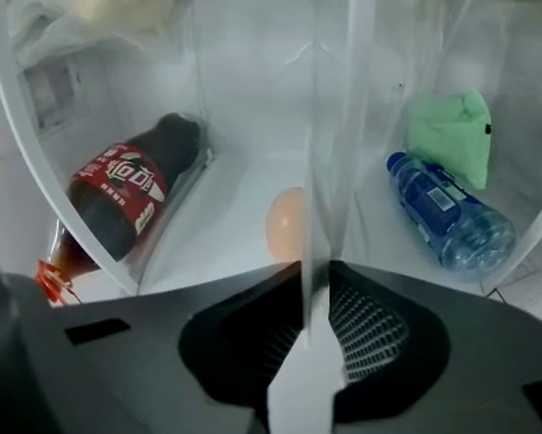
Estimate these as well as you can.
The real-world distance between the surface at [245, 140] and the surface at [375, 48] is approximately 27.7 cm.
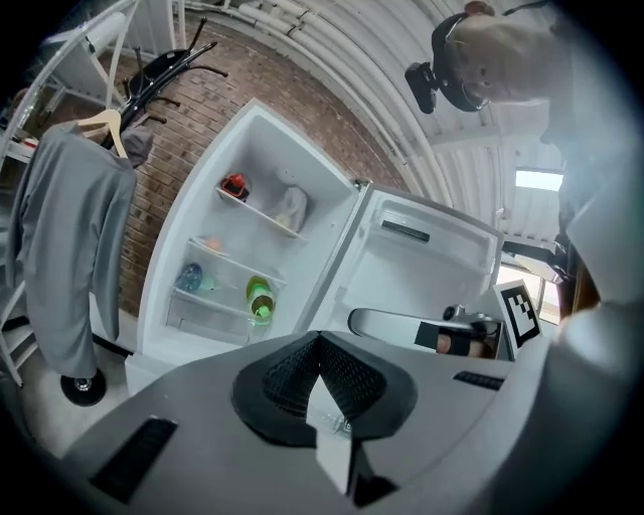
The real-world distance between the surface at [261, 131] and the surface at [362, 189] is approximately 39.1 cm.
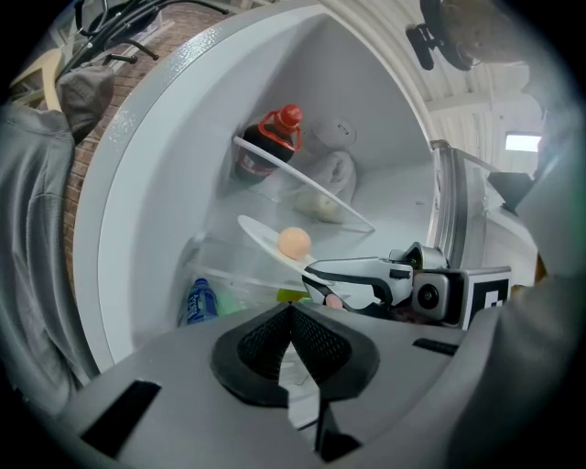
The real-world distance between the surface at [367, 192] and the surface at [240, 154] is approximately 39.8 cm.
